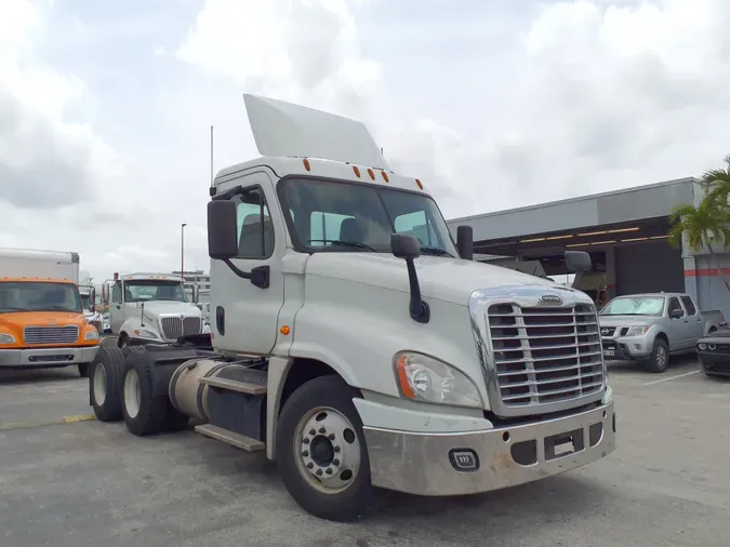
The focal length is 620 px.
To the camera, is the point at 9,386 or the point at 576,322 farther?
the point at 9,386

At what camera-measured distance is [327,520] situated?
436 cm

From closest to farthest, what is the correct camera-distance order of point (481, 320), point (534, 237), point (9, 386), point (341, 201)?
point (481, 320)
point (341, 201)
point (9, 386)
point (534, 237)

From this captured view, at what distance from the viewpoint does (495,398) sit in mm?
3906

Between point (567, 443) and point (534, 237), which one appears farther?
point (534, 237)

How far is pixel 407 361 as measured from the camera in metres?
3.97

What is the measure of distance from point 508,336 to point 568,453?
3.14 ft

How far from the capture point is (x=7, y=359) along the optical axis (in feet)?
38.9

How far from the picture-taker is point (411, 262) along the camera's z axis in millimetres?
4156

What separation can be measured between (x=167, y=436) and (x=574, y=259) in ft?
16.2

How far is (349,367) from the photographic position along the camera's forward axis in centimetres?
421

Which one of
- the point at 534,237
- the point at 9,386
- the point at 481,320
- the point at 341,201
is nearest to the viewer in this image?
the point at 481,320

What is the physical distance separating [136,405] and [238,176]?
130 inches

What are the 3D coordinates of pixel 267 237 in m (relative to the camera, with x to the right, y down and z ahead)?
(-0.82, -0.31, 5.21)

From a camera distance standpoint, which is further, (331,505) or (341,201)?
(341,201)

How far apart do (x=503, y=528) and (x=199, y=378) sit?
324 centimetres

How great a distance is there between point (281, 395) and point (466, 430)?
1.61 meters

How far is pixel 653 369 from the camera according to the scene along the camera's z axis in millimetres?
13164

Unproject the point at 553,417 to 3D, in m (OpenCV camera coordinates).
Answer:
(1.29, 0.99, 4.25)

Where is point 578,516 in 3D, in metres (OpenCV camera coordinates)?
(1.56, 1.78, 4.54)

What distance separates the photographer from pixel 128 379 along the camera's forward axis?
7.47 metres

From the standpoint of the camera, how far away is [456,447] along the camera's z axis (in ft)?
12.5

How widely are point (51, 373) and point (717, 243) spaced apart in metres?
18.2
